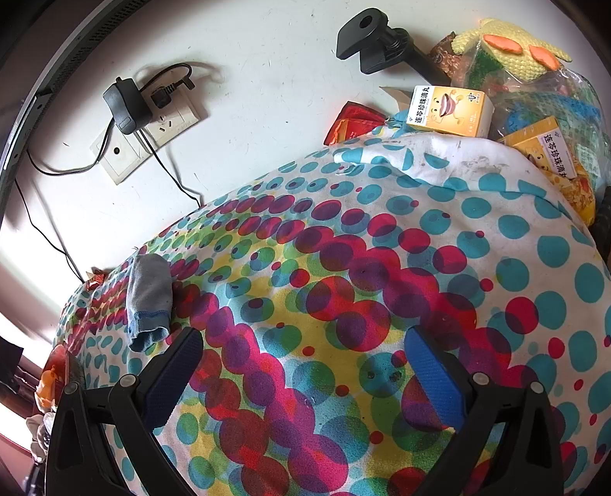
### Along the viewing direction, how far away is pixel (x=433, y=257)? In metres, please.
That's 0.139 m.

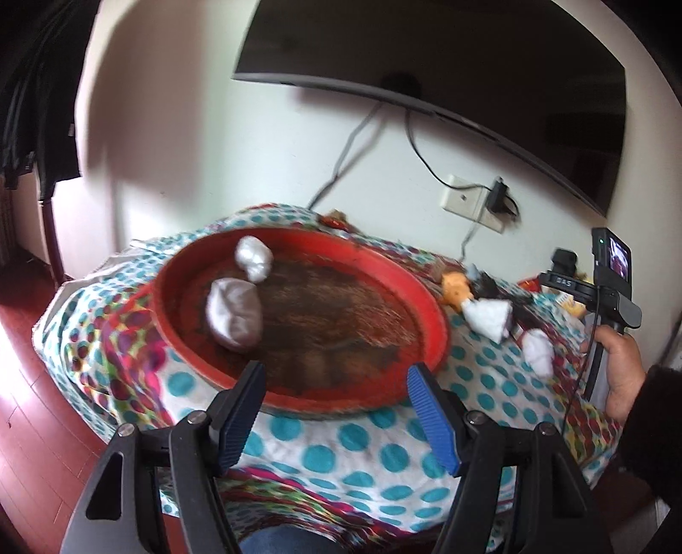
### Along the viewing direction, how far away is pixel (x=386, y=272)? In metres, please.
That's 0.400 m.

